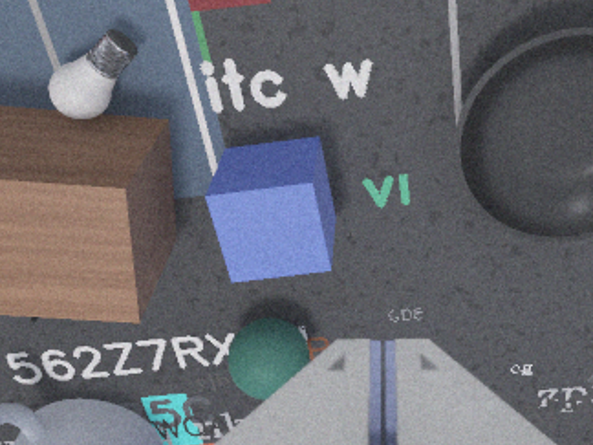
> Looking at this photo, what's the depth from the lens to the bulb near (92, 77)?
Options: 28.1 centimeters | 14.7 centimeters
28.1 centimeters
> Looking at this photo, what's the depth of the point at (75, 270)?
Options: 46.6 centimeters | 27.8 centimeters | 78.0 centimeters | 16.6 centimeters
27.8 centimeters
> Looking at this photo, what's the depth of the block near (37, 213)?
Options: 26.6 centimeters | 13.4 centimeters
26.6 centimeters
